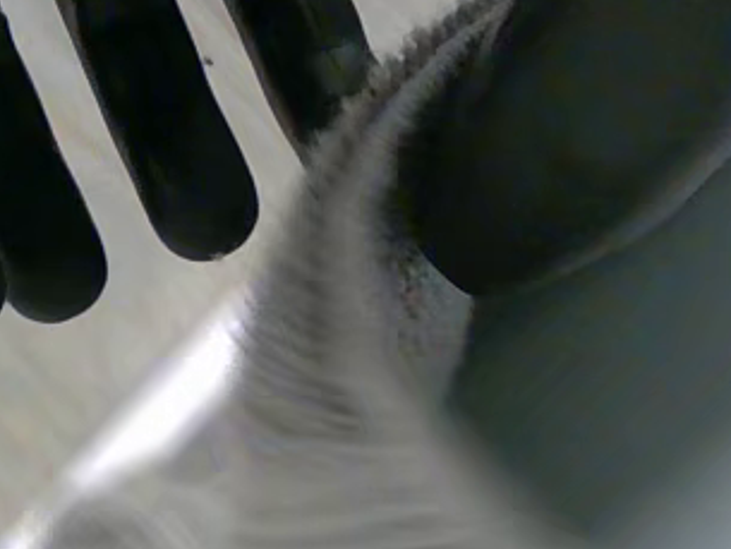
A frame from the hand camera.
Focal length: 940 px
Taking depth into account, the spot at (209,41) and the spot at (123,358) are 0.21 m apart.
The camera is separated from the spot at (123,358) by 0.57 m.
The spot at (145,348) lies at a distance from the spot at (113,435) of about 0.06 m.
